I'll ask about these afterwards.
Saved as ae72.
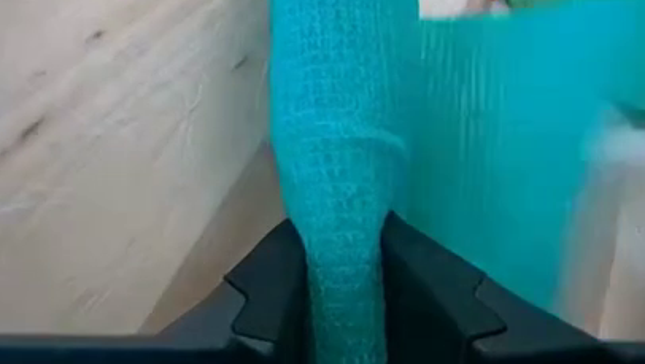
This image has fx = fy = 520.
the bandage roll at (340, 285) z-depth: 9 centimetres
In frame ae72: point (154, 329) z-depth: 9 centimetres
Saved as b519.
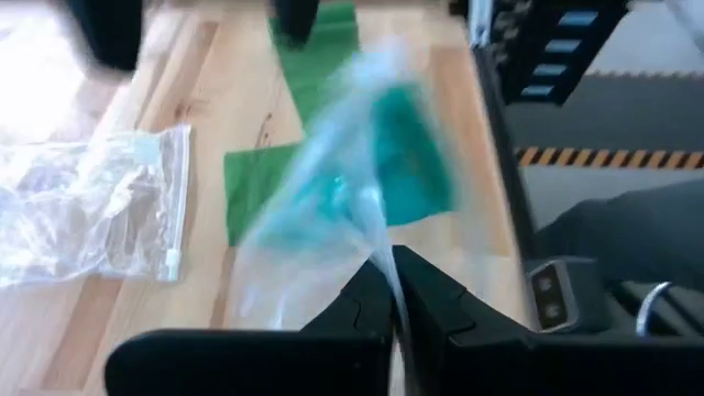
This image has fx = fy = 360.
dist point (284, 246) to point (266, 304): 5 centimetres
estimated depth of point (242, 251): 29 centimetres
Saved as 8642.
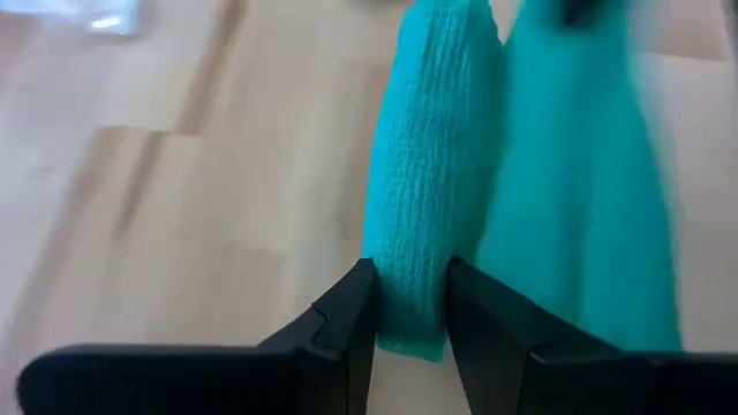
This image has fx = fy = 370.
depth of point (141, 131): 15 centimetres
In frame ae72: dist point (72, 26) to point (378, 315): 7 centimetres
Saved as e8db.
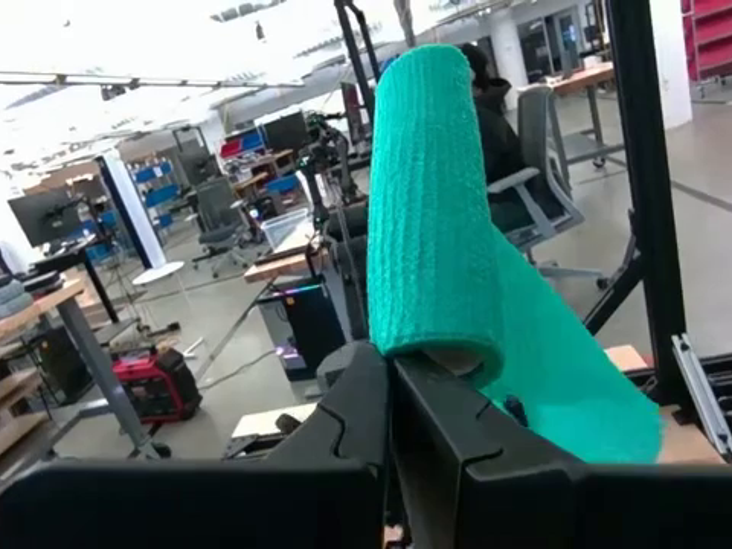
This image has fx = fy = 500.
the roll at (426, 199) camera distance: 12 centimetres
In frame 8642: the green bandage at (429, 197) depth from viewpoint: 10 centimetres
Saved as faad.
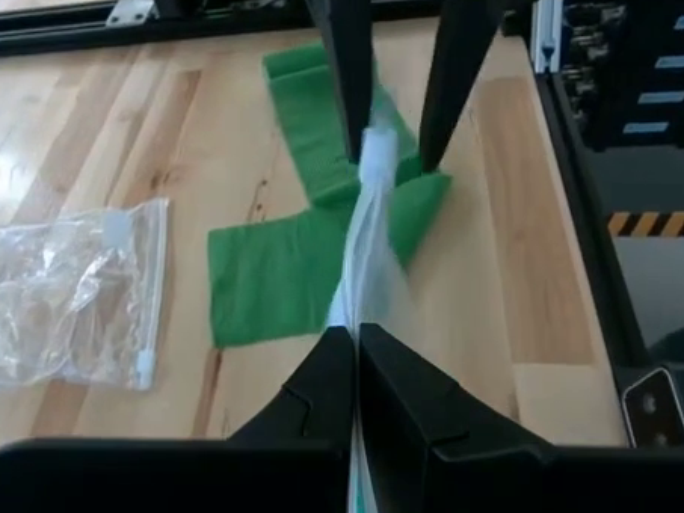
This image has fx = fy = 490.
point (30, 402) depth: 30 centimetres
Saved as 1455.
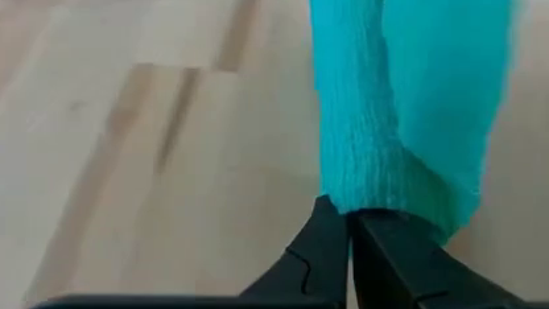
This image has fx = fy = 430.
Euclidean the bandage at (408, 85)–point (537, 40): 10 centimetres
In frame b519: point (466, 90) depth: 39 centimetres
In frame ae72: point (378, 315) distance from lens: 9 centimetres
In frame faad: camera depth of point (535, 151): 39 centimetres
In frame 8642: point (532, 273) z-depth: 13 centimetres
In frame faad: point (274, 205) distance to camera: 38 centimetres
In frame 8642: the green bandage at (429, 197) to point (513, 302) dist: 3 centimetres
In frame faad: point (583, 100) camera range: 59 centimetres
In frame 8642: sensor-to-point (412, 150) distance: 10 centimetres
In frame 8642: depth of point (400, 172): 10 centimetres
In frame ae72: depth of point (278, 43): 10 centimetres
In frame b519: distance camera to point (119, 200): 31 centimetres
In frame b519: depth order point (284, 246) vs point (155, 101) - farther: point (155, 101)
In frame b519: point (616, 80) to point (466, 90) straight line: 154 centimetres
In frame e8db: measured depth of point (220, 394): 297 centimetres
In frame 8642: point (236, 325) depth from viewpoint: 13 centimetres
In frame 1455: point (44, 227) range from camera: 13 centimetres
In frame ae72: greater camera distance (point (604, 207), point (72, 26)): point (604, 207)
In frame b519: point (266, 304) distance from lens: 27 centimetres
